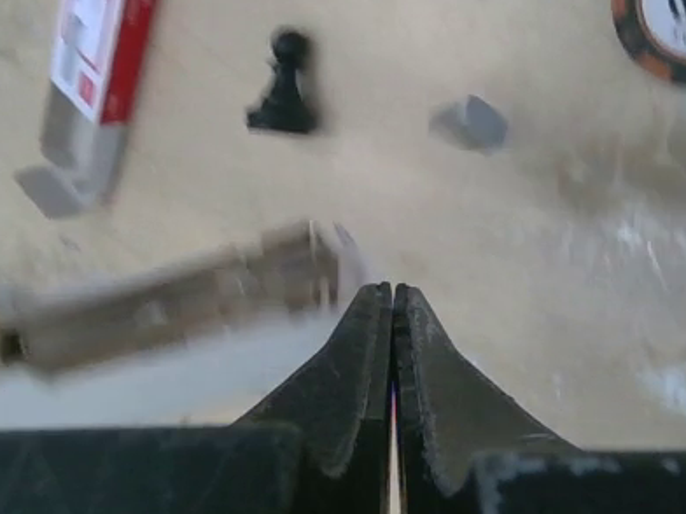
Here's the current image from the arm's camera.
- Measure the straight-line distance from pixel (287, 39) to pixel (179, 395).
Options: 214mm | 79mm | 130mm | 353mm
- 130mm
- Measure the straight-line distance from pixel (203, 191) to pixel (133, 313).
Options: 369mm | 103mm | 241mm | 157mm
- 157mm
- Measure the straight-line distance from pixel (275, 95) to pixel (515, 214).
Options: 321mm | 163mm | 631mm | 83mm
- 83mm
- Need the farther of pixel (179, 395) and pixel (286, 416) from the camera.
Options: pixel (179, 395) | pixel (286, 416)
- pixel (179, 395)
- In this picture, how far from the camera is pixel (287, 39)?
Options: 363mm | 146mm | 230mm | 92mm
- 230mm
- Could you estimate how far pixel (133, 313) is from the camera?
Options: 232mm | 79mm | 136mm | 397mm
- 136mm
